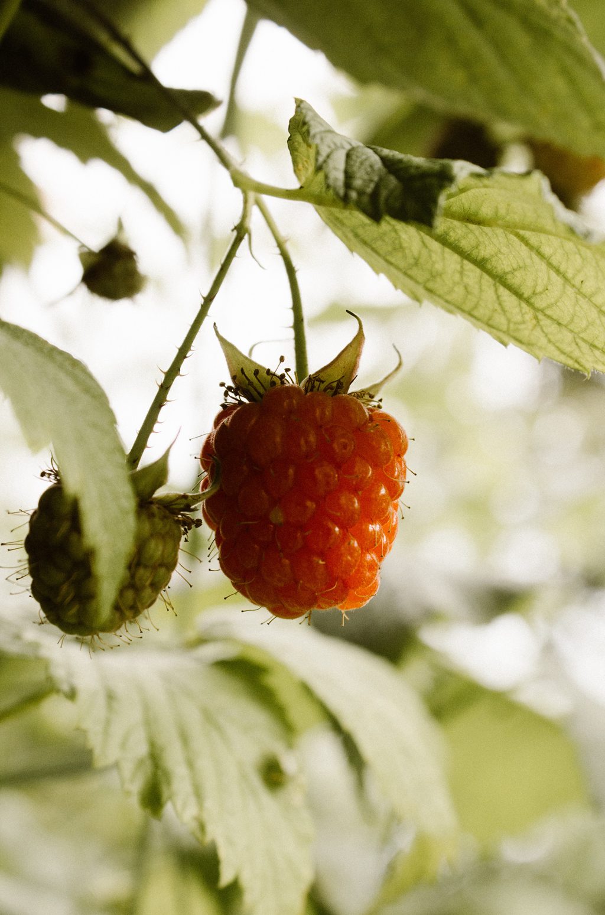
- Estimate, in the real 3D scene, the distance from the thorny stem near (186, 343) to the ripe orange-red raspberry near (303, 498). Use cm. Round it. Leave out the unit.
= 2
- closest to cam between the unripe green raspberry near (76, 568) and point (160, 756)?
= unripe green raspberry near (76, 568)
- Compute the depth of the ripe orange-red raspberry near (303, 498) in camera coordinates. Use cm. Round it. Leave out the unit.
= 12
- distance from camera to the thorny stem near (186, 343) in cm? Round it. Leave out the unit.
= 11
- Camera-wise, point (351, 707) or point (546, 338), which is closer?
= point (546, 338)
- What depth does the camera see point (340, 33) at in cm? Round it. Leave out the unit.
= 15
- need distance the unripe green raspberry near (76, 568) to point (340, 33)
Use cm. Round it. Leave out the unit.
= 7
